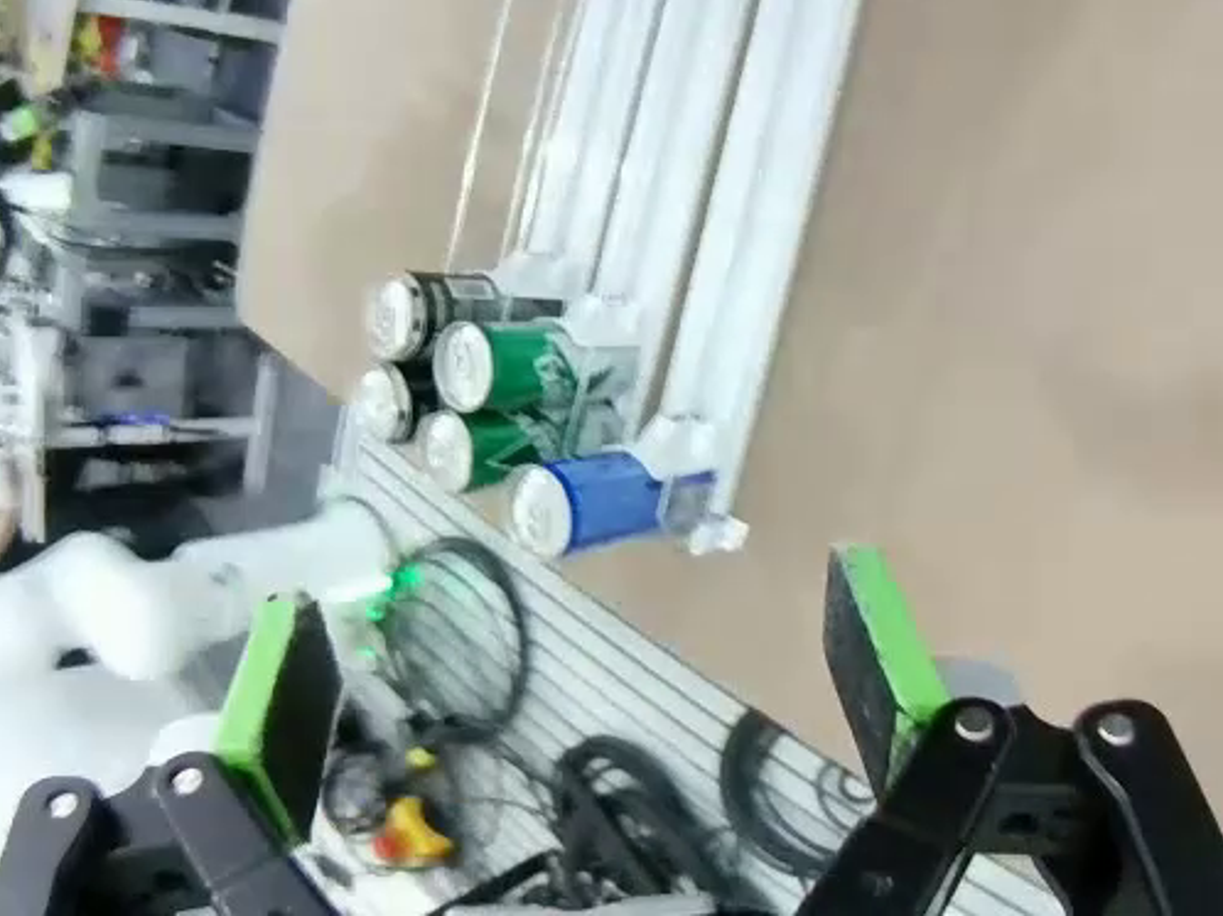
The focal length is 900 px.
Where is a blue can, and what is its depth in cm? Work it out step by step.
Pixel: (595, 499)
Opposite edges: (602, 453), (620, 540)
Span in pixels = sqrt((620 - 602)^2 + (540 - 453)^2) = 89 px
Physical span ≈ 4.9 cm
Distance = focal length * physical span / span in pixels = 900 * 4.9 / 89 = 49.6 cm
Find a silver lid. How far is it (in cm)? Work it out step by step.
Pixel: (539, 499)
Opposite edges: (541, 467), (541, 556)
Span in pixels = 556 - 467 = 89 px
Physical span ≈ 4.9 cm
Distance = focal length * physical span / span in pixels = 900 * 4.9 / 89 = 49.6 cm
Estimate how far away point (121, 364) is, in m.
2.97
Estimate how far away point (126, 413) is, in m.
2.96
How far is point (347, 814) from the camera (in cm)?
105.5
